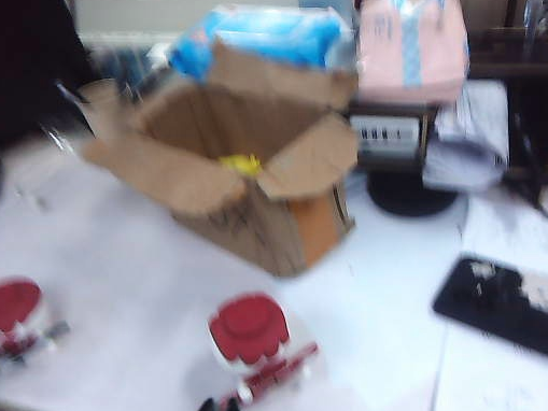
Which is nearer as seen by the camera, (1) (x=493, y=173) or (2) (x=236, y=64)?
(1) (x=493, y=173)

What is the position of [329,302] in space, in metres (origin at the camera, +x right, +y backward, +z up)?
(0.054, -0.471, -0.094)

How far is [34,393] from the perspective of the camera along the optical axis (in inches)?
17.01

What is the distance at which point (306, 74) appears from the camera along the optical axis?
50.4cm

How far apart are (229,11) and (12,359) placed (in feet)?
1.57

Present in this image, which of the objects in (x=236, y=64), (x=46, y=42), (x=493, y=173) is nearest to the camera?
(x=493, y=173)

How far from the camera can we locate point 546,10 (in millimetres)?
915

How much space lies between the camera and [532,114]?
56.1cm

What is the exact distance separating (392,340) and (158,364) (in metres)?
0.21

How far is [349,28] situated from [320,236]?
281 millimetres

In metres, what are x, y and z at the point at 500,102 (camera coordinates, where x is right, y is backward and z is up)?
(0.245, -0.538, 0.111)

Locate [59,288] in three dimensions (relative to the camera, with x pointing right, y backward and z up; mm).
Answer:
(-232, -529, -90)

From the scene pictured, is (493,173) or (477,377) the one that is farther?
(493,173)

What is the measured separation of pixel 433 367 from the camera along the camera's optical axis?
405mm

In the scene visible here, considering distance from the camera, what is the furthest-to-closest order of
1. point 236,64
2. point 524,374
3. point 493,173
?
point 236,64, point 493,173, point 524,374

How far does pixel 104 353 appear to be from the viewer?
45.7 centimetres

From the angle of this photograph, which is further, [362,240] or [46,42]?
[46,42]

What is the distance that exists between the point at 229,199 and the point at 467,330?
23.7cm

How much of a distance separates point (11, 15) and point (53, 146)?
0.702 ft

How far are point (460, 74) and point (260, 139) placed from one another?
0.700 ft

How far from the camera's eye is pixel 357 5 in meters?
0.63

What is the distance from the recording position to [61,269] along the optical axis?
0.55m

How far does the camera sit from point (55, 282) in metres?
0.54
